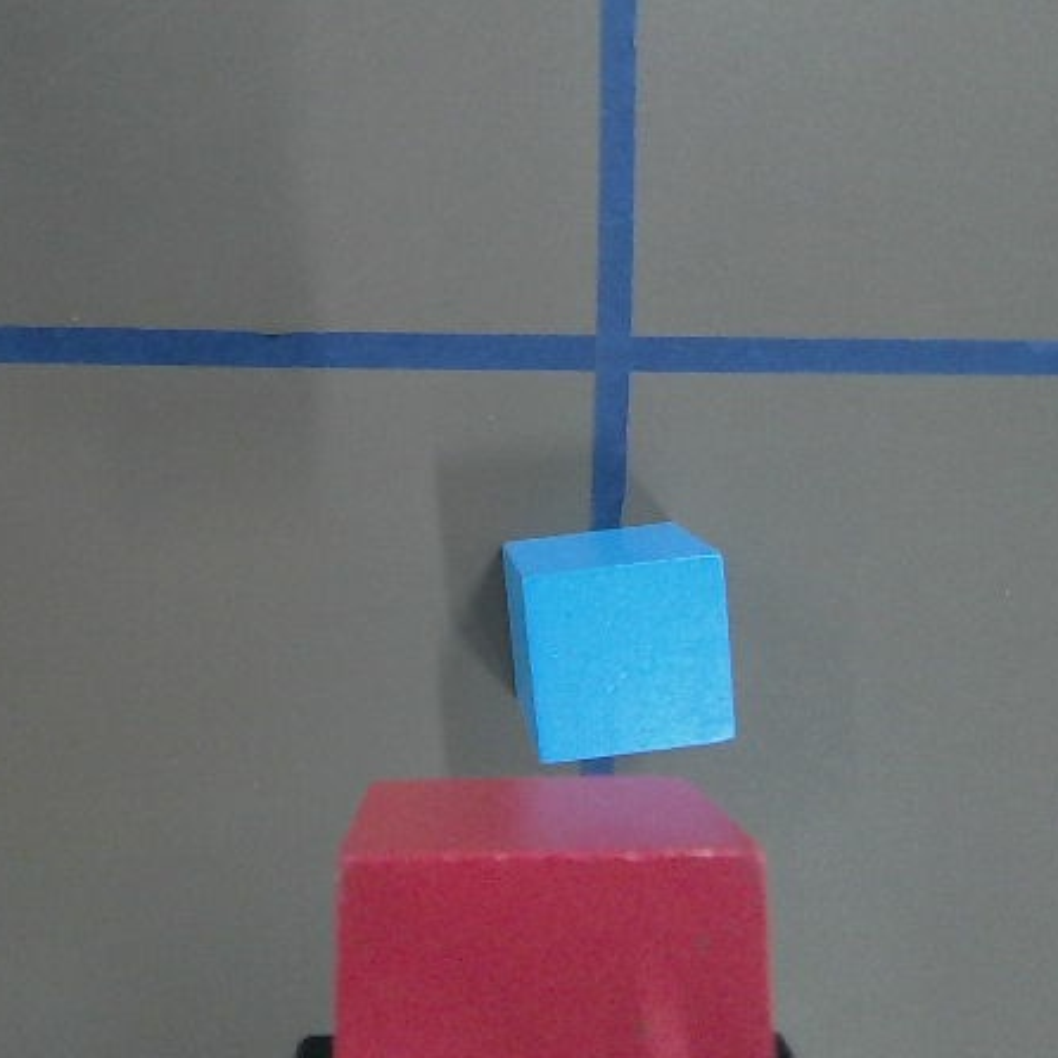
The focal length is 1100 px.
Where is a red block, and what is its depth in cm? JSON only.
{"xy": [534, 916], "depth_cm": 12.9}
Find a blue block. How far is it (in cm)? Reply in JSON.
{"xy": [617, 608], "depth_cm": 26.9}
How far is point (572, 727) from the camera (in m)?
0.27
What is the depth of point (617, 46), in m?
0.30
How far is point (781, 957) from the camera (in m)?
0.34
